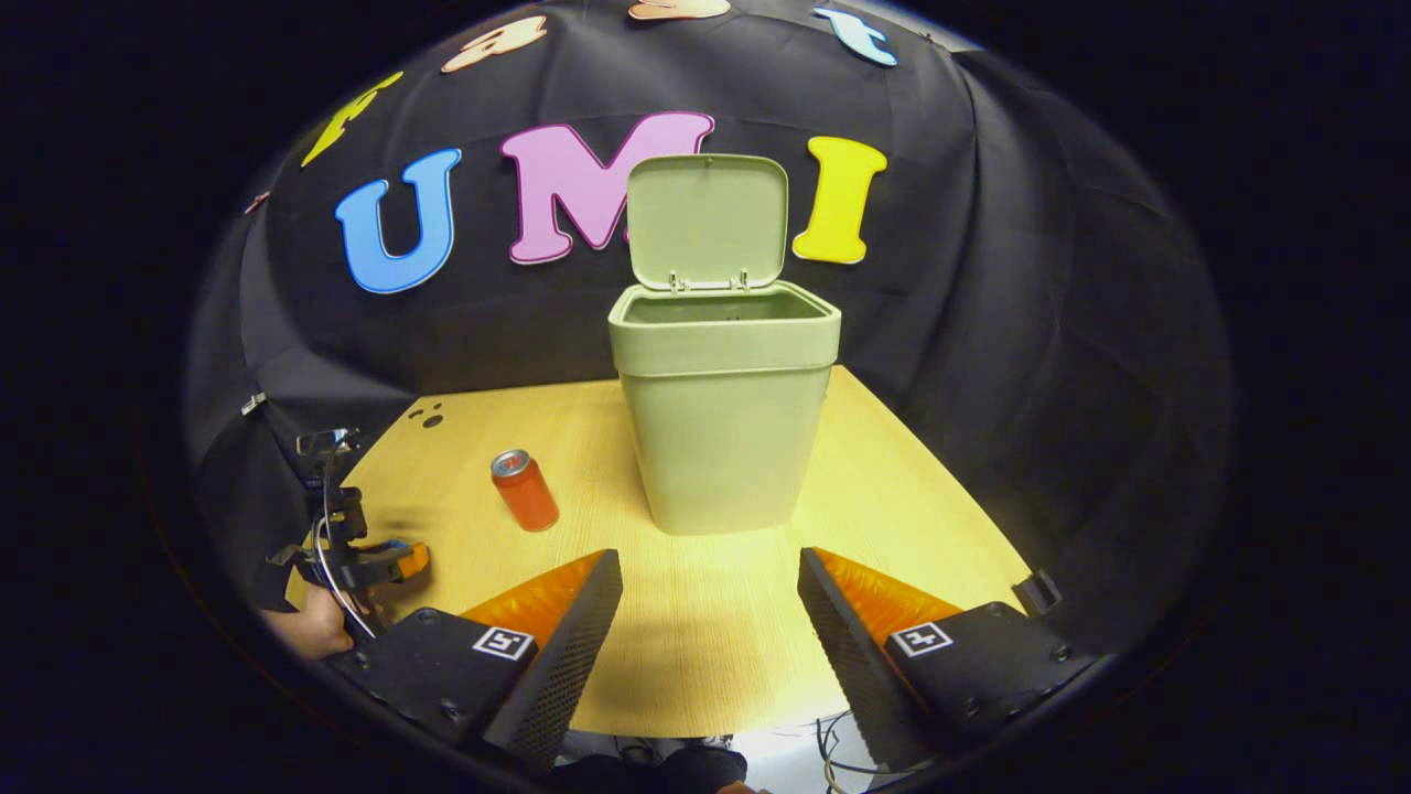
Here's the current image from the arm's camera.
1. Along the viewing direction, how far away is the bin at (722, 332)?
25.4 centimetres
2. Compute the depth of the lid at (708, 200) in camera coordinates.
35.1 centimetres
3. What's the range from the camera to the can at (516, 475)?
35.7 centimetres
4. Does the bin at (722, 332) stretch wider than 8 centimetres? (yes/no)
Yes
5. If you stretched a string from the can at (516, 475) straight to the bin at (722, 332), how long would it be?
28.9 centimetres
